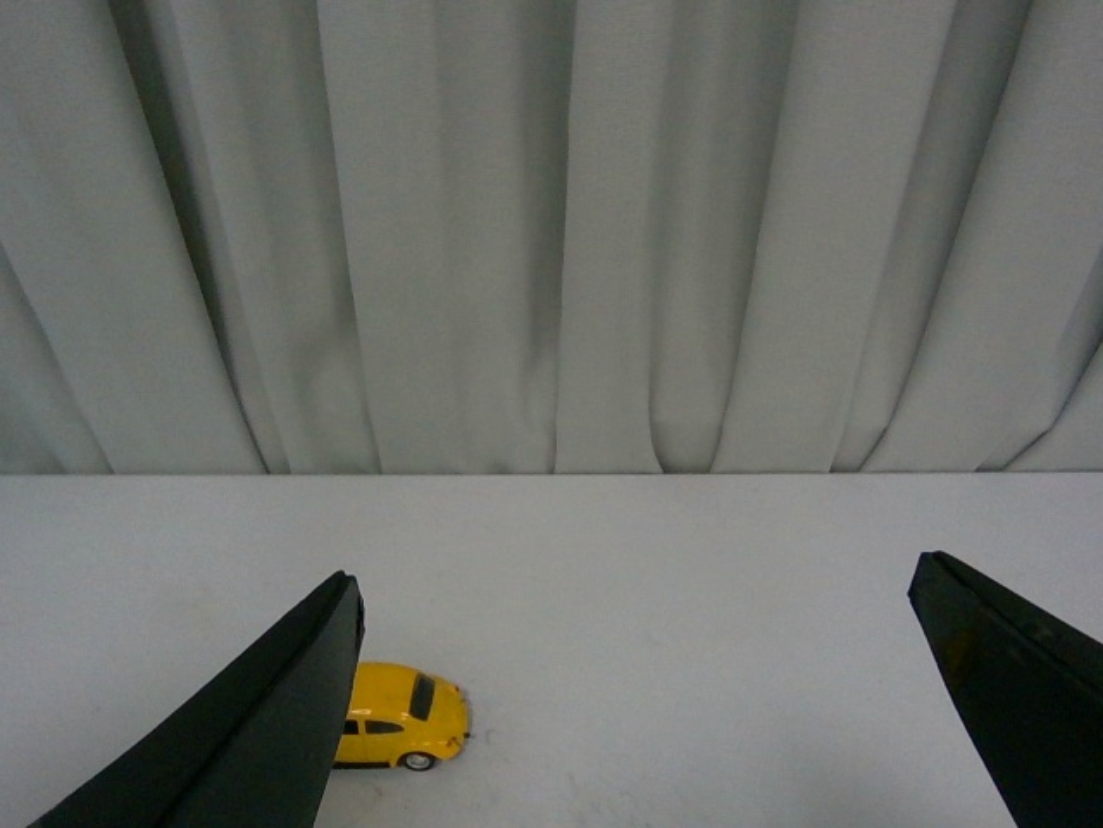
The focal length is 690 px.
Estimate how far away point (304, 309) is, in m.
0.487
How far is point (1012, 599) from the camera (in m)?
0.085
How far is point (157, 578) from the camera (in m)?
0.470
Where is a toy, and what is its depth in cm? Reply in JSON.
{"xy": [405, 715], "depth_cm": 33.0}
